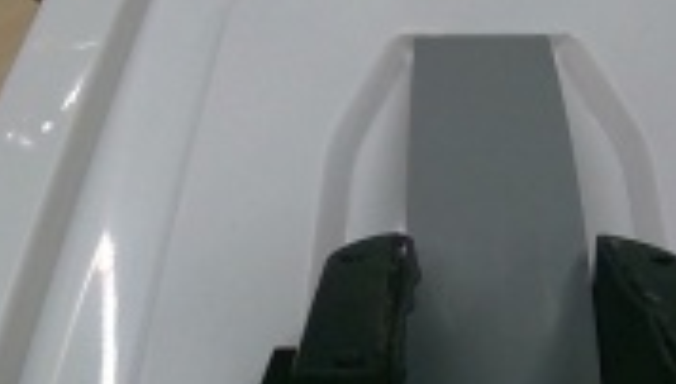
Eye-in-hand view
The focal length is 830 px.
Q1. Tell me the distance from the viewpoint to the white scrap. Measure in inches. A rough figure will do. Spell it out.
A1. Not in this picture

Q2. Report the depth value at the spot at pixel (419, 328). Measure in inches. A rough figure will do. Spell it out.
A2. Four inches

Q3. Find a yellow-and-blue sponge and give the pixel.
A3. No yellow-and-blue sponge in view

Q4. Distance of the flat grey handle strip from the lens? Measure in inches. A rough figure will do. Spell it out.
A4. Five inches

